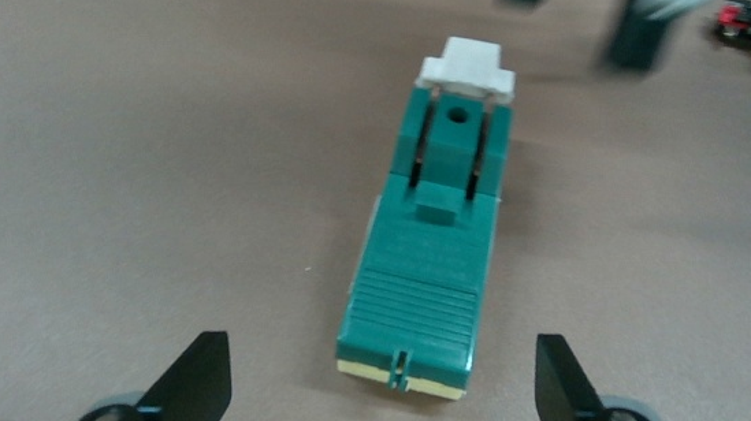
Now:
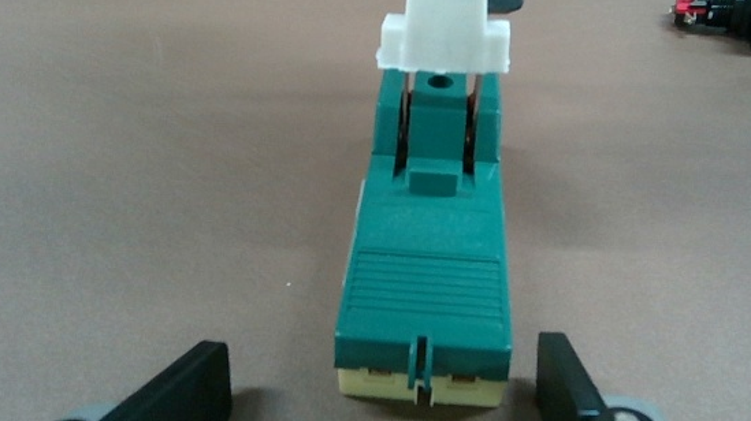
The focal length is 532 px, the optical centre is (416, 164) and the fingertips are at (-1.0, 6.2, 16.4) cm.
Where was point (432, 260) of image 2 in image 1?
[422, 285]
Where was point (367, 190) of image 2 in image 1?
[380, 209]
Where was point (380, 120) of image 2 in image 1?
[401, 146]
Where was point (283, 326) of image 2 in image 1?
[301, 306]
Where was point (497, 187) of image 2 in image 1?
[490, 222]
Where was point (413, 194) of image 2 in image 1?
[418, 220]
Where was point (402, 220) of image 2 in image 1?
[405, 244]
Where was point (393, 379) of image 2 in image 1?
[380, 371]
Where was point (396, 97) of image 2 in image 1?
[416, 127]
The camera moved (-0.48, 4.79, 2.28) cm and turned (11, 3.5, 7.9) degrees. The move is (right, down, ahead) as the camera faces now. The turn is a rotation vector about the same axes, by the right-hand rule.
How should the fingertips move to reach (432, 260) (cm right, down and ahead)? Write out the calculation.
In image 1: (422, 285)
Lens distortion: small
Corrected for the turn = (422, 285) rotated by (-11, -3.5, -7.9) degrees = (414, 399)
Parallax in y = 399 - 260 = 139 px
Pixels from centre = 399 - 164 = 235 px
Depth = (focal length * move down - pixels from centre * move ahead) / parallax = (532 * 4.79 - 235 * 2.28) / 139 = (2548.28 - 535.8) / 139 = 2012.48 / 139 = 14.5 cm
Right of the camera = (x - centre x) * depth / focal length = (432 - 416) * 14.5 / 532 = 0.4 cm
Down from the camera = (y - centre y) * depth / focal length = (260 - 164) * 14.5 / 532 = 2.6 cm
Offset = (right, down, depth) - fingertips = (0.4, 2.6, 14.5) - (-1.0, 6.2, 16.4) = (1.4, -3.6, -1.9) cm
Is that point where the fingertips would close? no
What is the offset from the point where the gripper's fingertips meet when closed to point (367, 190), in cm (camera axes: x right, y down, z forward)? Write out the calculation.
In image 1: (380, 209)
Lens distortion: small
Corrected for the turn = (380, 209) rotated by (-11, -3.5, -7.9) degrees = (359, 322)
Parallax in y = 322 - 190 = 132 px
Pixels from centre = 322 - 164 = 158 px
Depth = (focal length * move down - pixels from centre * move ahead) / parallax = (532 * 4.79 - 158 * 2.28) / 132 = (2548.28 - 360.24) / 132 = 2188.04 / 132 = 16.6 cm
Right of the camera = (x - centre x) * depth / focal length = (367 - 416) * 16.6 / 532 = -1.5 cm
Down from the camera = (y - centre y) * depth / focal length = (190 - 164) * 16.6 / 532 = 0.8 cm
Offset = (right, down, depth) - fingertips = (-1.5, 0.8, 16.6) - (-1.0, 6.2, 16.4) = (-0.5, -5.4, 0.2) cm
Is that point where the fingertips would close? no
